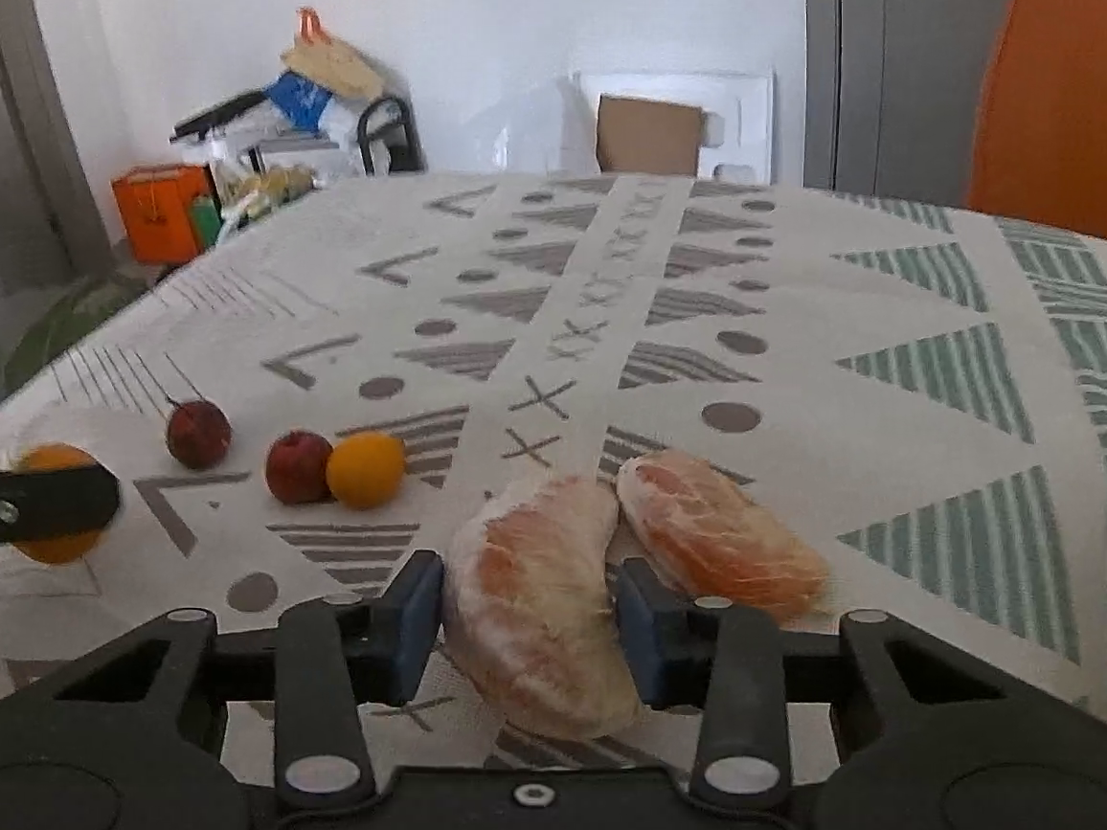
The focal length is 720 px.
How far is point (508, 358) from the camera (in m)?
0.266
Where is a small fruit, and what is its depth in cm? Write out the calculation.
Location: (367, 467)
Opposite edges: (326, 471), (404, 471)
Apparent size = 404 - 326 = 78 px
True size ≈ 2.5 cm
Depth = focal length · true size / apparent size = 720 · 2.5 / 78 = 23.1 cm
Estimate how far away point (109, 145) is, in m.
2.146
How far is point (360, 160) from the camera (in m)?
1.638
